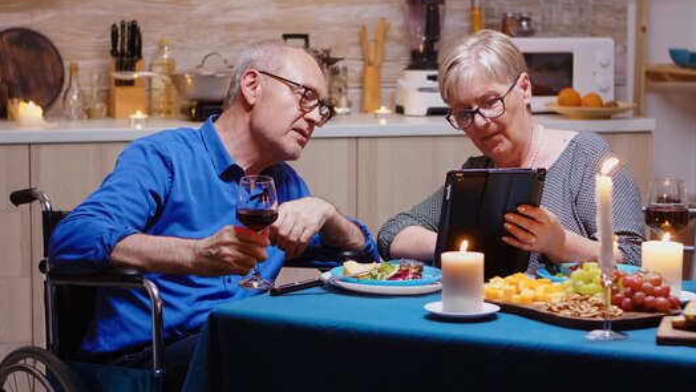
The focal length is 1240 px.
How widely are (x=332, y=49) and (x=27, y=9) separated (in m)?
1.20

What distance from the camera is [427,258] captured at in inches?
109

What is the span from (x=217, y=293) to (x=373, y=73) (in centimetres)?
238

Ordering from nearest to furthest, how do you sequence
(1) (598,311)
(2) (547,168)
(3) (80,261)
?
(1) (598,311) < (3) (80,261) < (2) (547,168)

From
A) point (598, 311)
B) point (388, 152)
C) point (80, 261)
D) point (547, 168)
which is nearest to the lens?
point (598, 311)

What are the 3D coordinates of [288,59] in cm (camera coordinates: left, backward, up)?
(14, -285, 31)

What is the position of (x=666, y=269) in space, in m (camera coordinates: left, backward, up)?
(-0.55, -2.14, -0.13)

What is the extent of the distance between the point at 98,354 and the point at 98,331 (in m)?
0.05

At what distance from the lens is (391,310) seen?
2.10 metres

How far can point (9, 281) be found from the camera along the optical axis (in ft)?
13.8

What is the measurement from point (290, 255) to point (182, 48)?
243cm

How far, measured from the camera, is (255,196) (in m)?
2.25

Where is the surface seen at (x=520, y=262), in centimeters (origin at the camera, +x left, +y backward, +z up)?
(-34, -247, -13)

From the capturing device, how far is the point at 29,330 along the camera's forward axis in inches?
166

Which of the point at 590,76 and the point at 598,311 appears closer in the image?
the point at 598,311

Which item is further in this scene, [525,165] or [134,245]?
[525,165]

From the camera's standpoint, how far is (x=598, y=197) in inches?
73.4

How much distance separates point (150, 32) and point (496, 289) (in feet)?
10.0

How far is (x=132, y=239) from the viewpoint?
245 cm

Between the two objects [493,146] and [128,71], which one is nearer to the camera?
[493,146]

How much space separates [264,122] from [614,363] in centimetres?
123

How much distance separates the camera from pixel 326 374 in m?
2.05

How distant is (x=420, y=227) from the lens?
285 cm
